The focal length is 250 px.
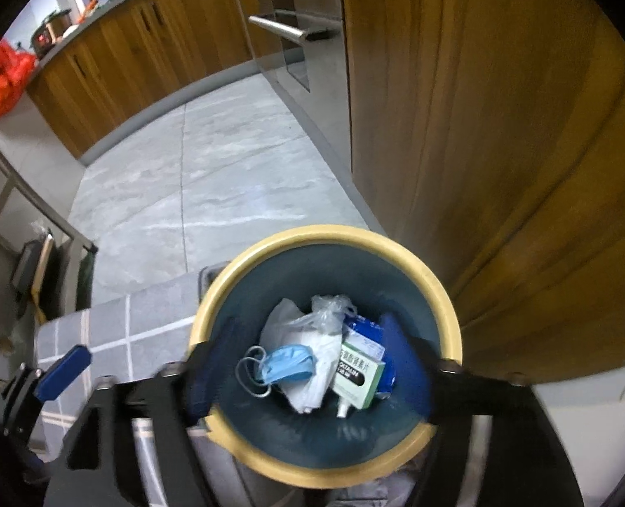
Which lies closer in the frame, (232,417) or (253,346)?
(232,417)

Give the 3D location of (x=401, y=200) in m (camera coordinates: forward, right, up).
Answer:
(0.334, 0.124, 0.074)

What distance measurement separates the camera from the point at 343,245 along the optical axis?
10.42 inches

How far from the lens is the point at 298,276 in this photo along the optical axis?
31.8cm

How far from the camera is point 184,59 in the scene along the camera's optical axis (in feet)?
2.82

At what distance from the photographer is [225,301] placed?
0.832 ft

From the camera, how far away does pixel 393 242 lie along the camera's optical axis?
24.4 centimetres

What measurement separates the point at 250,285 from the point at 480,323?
0.879 ft

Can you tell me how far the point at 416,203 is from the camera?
0.29 metres

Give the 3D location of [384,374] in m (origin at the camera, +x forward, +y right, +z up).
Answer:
(0.301, 0.095, -0.162)

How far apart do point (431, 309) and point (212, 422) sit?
23.4 centimetres

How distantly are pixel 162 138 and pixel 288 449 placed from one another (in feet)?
4.03

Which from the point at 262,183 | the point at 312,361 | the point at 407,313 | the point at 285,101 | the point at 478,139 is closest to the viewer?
the point at 478,139

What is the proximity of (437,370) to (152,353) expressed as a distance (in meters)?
0.32

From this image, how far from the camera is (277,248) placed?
0.27 metres

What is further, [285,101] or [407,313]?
[285,101]

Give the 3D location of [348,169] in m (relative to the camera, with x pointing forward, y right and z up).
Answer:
(0.507, 0.076, 0.175)

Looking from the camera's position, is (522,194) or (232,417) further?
(232,417)

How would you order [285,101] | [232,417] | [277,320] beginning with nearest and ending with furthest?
1. [232,417]
2. [277,320]
3. [285,101]

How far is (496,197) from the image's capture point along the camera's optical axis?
16.0 cm

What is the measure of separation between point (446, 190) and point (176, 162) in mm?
915

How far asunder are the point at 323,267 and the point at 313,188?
15.14 inches

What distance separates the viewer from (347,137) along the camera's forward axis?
42.5 cm
